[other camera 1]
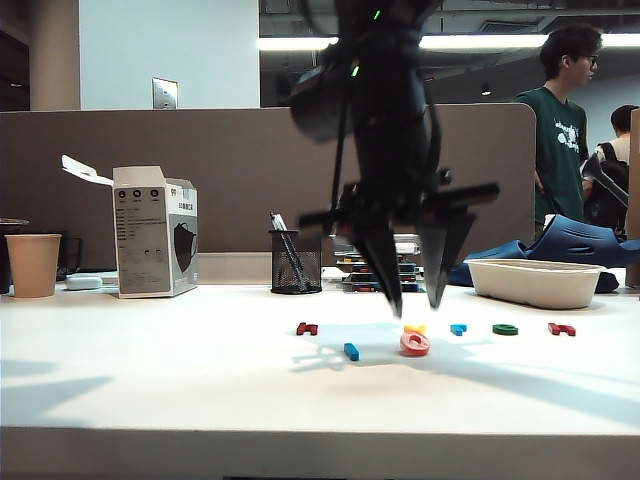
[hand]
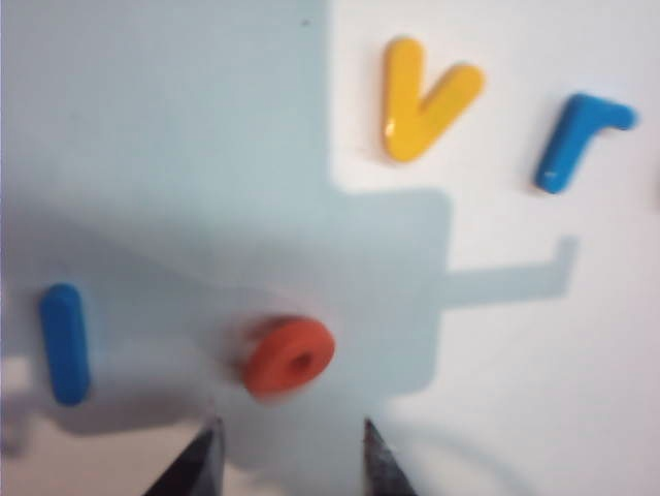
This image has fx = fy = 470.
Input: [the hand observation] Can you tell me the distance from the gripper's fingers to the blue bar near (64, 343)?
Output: 0.06m
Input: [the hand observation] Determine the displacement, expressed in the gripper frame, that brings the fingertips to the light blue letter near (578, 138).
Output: right: 0.07m; up: 0.04m; forward: 0.05m
